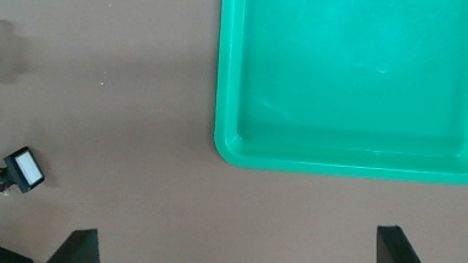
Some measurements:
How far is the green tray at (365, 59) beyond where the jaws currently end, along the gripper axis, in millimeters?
Approximately 408mm.

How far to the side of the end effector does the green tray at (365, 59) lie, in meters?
Estimate: 0.131m to the right.

